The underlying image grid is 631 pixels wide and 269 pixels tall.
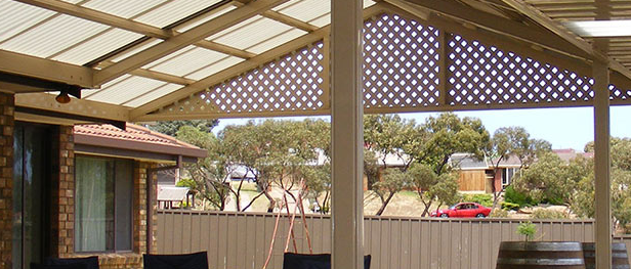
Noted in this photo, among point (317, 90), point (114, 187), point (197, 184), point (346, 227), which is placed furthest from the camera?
point (197, 184)

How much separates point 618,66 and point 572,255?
5.00 feet

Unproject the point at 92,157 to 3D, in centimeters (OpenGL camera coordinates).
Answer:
(-253, -26, -1208)

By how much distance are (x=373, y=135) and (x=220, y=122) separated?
8.34 m

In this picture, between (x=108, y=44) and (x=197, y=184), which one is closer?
(x=108, y=44)

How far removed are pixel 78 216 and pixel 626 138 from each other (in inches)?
621

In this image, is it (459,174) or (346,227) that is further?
(459,174)

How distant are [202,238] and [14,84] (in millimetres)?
7393

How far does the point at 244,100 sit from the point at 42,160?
2.04 meters

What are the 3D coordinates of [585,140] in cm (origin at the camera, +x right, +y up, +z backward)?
(850, -18, -3197)

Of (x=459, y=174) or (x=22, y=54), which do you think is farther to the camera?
(x=459, y=174)

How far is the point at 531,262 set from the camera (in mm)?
6198

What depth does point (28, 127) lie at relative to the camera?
32.9 ft

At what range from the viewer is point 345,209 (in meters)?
3.72

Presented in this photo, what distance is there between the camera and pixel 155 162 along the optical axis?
12848 mm

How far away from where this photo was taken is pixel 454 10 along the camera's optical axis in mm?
6642

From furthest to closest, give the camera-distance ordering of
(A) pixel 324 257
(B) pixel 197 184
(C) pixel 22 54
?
(B) pixel 197 184 → (C) pixel 22 54 → (A) pixel 324 257

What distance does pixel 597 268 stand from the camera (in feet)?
21.9

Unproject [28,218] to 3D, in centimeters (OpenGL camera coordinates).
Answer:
(-266, -79, -990)

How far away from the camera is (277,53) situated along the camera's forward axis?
1057 cm

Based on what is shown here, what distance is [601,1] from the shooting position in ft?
16.4

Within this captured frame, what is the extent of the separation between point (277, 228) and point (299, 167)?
8.93 meters

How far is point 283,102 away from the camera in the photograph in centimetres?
1051
